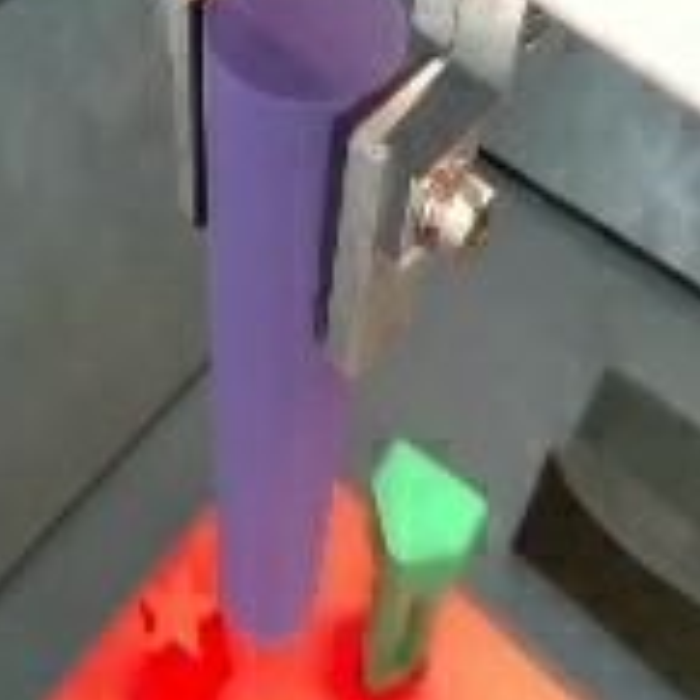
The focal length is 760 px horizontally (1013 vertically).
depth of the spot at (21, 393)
Roughly 42.5 cm from the viewpoint.
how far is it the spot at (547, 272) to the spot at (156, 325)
Around 29.2 cm, point to point.
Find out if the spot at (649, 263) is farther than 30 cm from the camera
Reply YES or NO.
YES
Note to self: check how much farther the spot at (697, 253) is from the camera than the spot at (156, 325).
9.6 cm.
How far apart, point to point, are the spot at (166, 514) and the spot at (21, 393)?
Somewhere around 10.3 cm.
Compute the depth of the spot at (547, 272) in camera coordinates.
Roughly 59.0 cm.
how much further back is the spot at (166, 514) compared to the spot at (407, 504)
Around 16.0 cm, I think.
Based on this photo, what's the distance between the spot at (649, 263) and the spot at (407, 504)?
Estimated: 38.0 cm.
